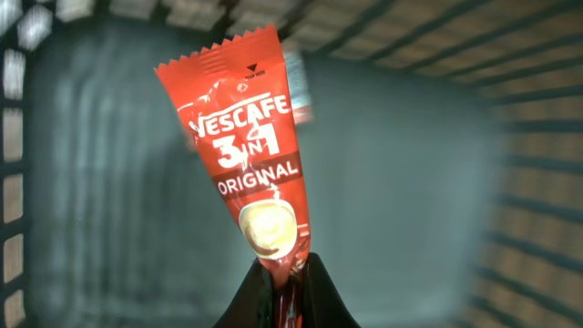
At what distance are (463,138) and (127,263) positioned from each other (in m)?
0.28

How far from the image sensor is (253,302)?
6.5 centimetres

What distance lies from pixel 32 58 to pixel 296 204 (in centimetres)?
18.1

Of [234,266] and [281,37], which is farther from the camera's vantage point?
[234,266]

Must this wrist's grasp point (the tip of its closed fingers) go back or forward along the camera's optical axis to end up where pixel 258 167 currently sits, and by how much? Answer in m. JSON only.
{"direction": "back", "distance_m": 0.018}

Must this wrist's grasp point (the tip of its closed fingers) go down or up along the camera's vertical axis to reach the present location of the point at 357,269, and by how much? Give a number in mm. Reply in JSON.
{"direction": "down", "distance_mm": 55}

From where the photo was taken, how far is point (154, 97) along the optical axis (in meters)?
0.19

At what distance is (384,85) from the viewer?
0.23 m

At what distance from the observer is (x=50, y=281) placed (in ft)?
0.62

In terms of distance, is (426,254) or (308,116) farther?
(426,254)

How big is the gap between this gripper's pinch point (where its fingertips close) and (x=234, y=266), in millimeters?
142

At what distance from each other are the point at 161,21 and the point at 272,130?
0.492 feet

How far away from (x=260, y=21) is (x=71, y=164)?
14.7 cm

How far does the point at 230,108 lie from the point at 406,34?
0.14 m

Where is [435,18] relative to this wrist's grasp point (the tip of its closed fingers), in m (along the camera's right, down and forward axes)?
(0.075, -0.109, 0.056)

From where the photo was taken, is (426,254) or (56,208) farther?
(426,254)

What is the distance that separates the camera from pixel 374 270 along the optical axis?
0.830ft

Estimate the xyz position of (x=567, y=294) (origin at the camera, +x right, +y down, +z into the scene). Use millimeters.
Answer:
(198, 94, 212)

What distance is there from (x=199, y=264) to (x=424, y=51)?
215 millimetres

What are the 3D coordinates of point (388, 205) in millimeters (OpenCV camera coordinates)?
(81, 34, 248)

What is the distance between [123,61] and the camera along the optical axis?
0.610 feet

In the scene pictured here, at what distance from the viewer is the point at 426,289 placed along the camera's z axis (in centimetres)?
26.9

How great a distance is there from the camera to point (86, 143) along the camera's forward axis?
0.614 ft

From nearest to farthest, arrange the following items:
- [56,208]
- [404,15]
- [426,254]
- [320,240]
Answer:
[404,15] < [56,208] < [320,240] < [426,254]

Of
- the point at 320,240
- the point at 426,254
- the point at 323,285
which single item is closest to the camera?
the point at 323,285

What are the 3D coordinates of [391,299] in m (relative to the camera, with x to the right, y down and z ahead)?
(0.088, 0.119, 0.260)

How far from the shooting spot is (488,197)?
0.863 ft
